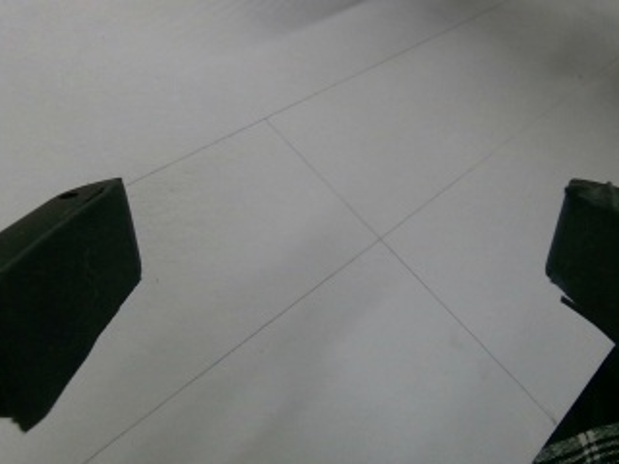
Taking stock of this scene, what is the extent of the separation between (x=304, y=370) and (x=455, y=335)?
0.229 feet

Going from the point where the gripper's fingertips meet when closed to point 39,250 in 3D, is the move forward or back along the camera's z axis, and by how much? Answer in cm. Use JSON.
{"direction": "back", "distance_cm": 4.1}

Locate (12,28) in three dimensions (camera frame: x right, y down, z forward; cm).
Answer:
(-16.7, -11.5, 23.6)

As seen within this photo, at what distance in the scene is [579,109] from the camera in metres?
0.280

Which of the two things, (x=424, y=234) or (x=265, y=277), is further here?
(x=424, y=234)

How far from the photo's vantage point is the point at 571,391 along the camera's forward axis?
0.595 ft

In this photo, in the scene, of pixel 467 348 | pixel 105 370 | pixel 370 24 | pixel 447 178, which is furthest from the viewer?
pixel 370 24

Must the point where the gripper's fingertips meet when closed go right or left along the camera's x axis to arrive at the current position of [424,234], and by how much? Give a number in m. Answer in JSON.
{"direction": "right", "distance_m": 0.052}

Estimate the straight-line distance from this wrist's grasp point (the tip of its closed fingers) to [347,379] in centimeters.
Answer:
8.9

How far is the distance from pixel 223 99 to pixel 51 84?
3.50 inches

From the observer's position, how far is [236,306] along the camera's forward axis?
17.7cm

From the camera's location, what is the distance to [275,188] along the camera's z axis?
8.27 inches

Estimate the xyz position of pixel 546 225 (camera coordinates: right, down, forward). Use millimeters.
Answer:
(129, -4, 226)

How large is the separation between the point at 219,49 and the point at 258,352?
0.602ft

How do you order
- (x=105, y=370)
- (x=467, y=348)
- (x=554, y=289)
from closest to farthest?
(x=105, y=370)
(x=467, y=348)
(x=554, y=289)

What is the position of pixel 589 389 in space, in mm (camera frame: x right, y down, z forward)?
(123, 70, 183)

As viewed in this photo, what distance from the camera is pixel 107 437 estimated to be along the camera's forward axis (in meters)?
0.146

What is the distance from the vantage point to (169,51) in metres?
0.246

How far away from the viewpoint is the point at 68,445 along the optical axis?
143mm

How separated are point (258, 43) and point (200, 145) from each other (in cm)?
9.0

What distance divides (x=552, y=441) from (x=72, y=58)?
30.0 cm

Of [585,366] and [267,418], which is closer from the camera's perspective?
[267,418]

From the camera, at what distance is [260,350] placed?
16.9 centimetres

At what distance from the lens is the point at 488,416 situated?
0.170m

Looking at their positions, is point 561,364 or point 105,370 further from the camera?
point 561,364

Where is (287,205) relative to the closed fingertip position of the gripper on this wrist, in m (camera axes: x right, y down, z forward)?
(-0.017, -0.008, 0.098)

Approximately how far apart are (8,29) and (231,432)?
24.7cm
